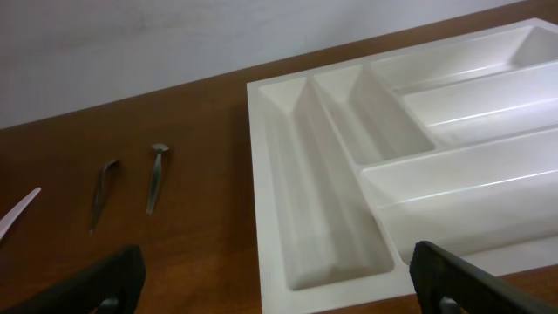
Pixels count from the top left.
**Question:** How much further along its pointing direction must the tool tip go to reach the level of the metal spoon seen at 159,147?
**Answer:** 31.8 cm more.

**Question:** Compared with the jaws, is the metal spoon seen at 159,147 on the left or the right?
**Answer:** The answer is left.

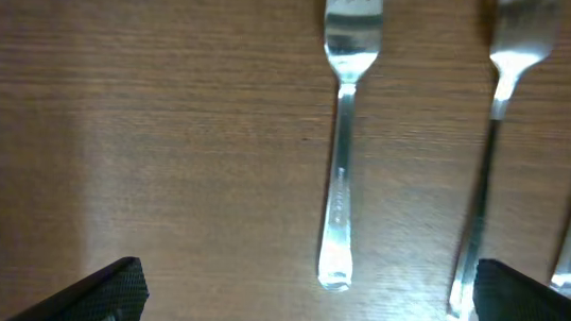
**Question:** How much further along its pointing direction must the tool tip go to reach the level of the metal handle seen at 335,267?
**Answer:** 8.3 cm more.

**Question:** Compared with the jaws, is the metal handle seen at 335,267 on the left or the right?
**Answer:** The answer is right.

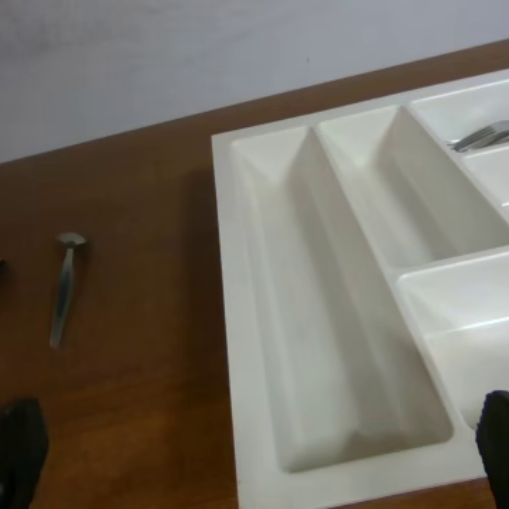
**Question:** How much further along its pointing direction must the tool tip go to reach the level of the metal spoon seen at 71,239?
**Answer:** 31.7 cm more.

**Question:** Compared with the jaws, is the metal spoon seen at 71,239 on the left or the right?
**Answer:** The answer is left.

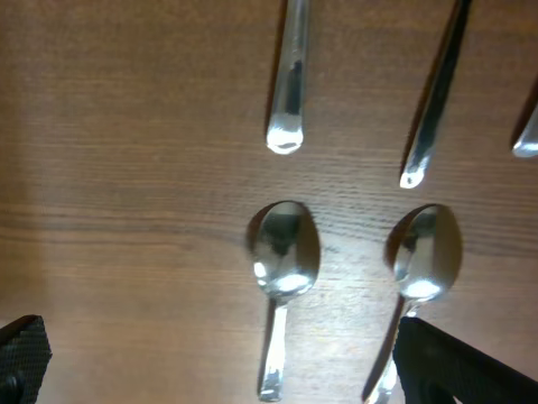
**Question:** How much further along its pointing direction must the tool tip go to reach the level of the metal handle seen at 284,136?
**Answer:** 12.8 cm more.

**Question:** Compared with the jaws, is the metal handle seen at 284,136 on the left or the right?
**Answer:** The answer is right.

